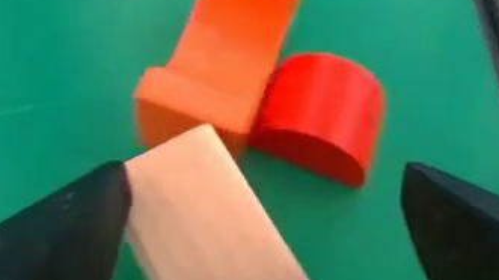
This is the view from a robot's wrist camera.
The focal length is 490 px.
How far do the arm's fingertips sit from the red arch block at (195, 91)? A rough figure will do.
3 centimetres
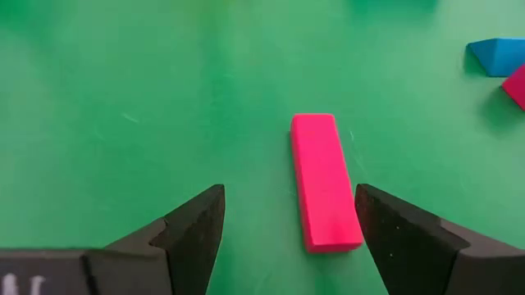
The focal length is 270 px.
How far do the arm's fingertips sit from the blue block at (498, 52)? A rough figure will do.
22 centimetres
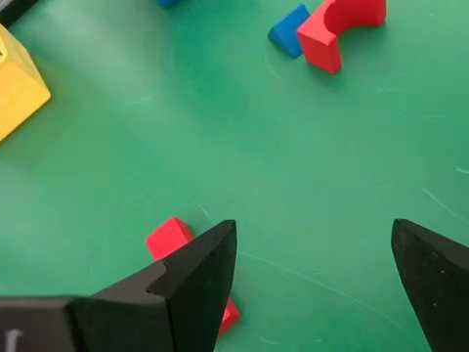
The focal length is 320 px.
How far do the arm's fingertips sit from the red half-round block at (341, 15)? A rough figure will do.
19 centimetres
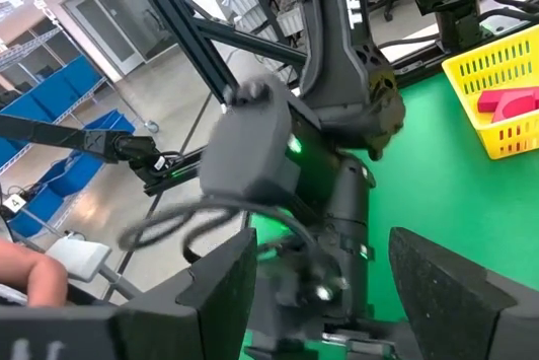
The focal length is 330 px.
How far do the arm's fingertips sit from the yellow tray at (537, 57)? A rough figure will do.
41 centimetres
